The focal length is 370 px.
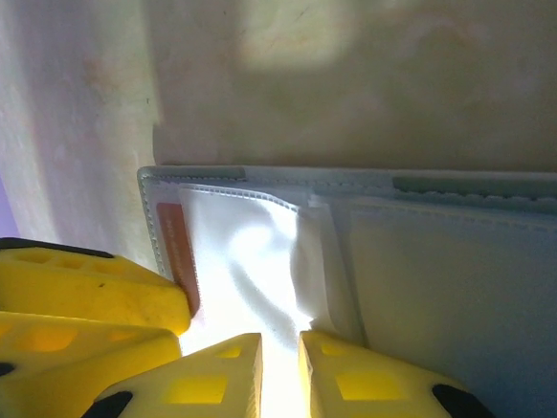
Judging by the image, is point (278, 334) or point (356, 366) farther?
point (278, 334)

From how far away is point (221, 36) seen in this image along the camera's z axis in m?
0.09

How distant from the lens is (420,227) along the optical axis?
0.203ft

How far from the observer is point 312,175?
0.08m

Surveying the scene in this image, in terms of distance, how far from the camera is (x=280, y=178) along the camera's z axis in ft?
0.29

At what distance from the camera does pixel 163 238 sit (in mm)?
135

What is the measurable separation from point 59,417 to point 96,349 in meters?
0.01

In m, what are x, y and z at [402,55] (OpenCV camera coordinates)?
(0.020, -0.025, 0.060)

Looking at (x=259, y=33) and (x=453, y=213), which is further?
(x=259, y=33)

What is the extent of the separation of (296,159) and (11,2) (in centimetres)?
22.5

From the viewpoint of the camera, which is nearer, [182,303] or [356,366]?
[356,366]

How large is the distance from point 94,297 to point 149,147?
55 mm

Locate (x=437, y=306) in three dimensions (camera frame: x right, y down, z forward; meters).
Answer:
(0.027, 0.017, 0.063)

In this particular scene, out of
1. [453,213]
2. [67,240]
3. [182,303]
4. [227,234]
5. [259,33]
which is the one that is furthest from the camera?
[67,240]

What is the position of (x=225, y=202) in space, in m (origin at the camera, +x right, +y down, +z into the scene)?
(-0.014, -0.002, 0.099)

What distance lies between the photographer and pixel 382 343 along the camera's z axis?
7.6cm

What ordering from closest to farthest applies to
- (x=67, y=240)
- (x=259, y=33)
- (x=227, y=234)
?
(x=259, y=33) < (x=227, y=234) < (x=67, y=240)

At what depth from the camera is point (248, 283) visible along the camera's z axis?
0.10 metres

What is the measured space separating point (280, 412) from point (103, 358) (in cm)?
6.0

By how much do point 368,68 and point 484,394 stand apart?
0.06 meters

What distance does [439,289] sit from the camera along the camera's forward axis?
0.06 m

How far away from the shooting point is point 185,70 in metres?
0.10

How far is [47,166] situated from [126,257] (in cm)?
12.1
